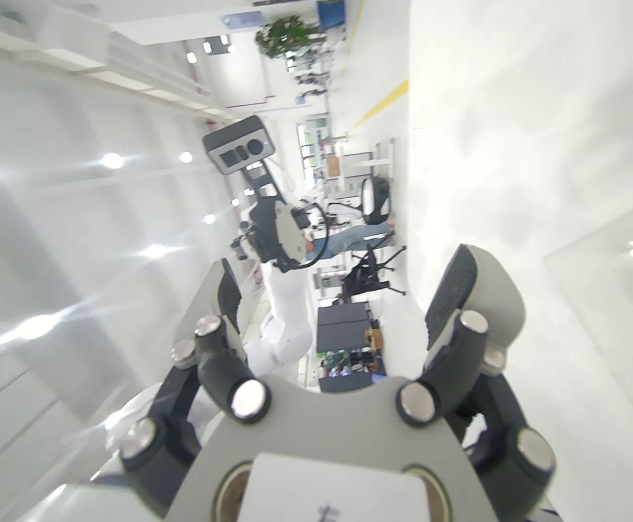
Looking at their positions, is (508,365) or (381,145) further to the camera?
(381,145)

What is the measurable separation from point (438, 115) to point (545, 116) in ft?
0.567

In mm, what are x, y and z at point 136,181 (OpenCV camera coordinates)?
(-3892, -1223, 4308)

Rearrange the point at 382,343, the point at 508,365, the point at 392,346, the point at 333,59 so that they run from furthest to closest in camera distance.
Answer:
the point at 333,59 > the point at 382,343 > the point at 392,346 > the point at 508,365

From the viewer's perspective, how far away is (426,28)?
0.332 meters

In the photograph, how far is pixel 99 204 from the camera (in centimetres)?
371.7

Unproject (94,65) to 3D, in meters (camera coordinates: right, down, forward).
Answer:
(-3.928, -2.914, 3.556)

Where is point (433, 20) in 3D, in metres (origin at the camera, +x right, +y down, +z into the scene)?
(0.137, -0.313, 0.308)

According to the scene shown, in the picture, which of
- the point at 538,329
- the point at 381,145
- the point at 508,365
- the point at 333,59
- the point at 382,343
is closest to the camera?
the point at 538,329

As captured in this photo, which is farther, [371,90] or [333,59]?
[333,59]

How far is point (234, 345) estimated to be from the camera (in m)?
0.079

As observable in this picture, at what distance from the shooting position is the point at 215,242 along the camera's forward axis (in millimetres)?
6031

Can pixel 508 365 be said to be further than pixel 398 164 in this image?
No

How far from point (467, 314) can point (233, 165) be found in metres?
0.260

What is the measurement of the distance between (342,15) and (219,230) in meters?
5.566

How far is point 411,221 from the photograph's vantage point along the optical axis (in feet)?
1.519

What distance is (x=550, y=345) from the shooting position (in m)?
0.187

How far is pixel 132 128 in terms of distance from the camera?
436.4 cm

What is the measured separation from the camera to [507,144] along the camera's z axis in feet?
0.684

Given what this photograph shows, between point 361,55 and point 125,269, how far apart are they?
213.85 inches

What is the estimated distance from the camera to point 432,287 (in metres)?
0.392

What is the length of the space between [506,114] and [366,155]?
3.368 meters

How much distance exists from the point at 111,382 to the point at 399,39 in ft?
20.497
